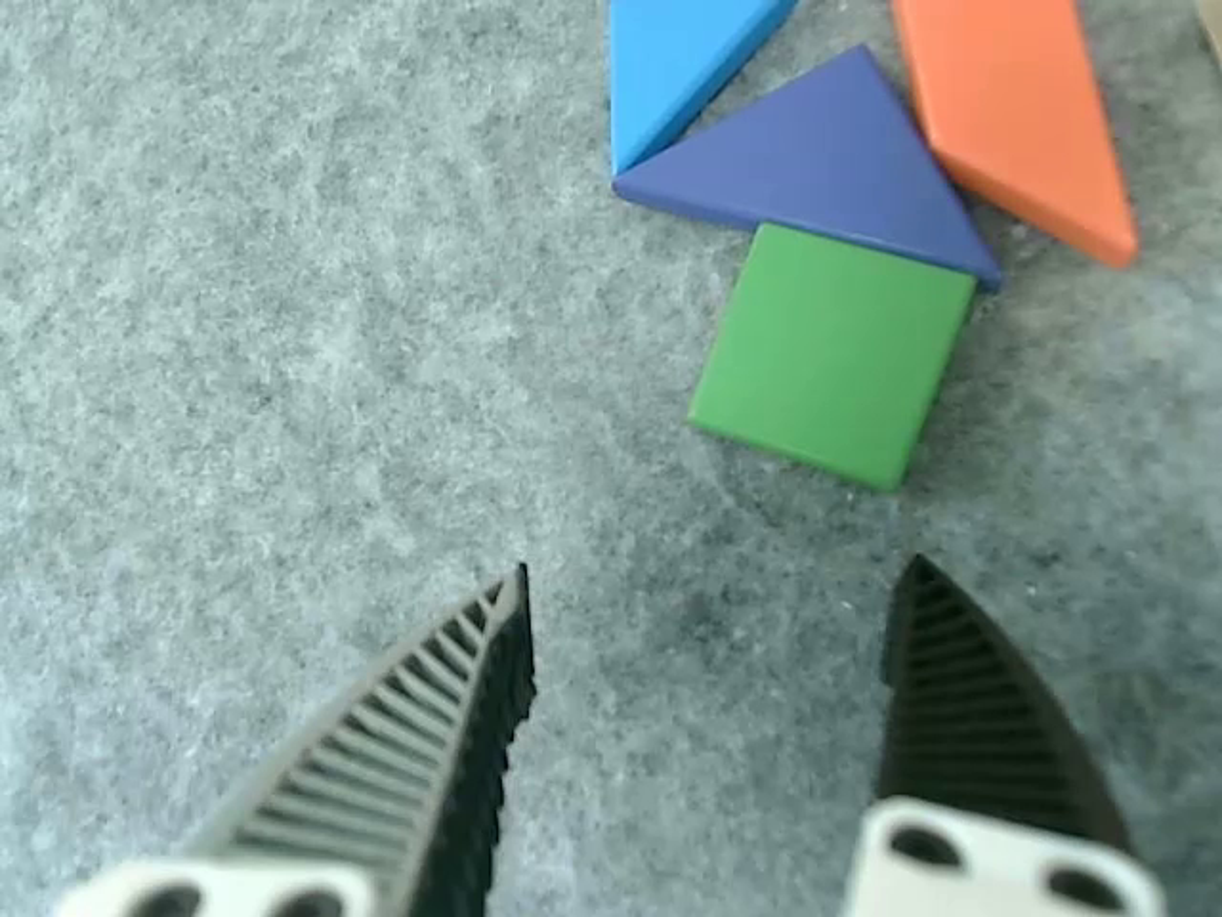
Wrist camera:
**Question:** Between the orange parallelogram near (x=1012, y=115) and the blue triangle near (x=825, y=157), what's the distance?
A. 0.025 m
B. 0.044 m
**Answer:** A

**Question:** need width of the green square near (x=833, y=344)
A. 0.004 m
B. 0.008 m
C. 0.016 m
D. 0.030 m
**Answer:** D

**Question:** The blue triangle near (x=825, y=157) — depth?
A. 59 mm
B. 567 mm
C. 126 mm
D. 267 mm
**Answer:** C

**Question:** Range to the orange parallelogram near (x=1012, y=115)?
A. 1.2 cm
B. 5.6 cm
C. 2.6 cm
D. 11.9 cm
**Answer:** D

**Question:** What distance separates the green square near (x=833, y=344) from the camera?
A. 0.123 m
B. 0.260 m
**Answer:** A

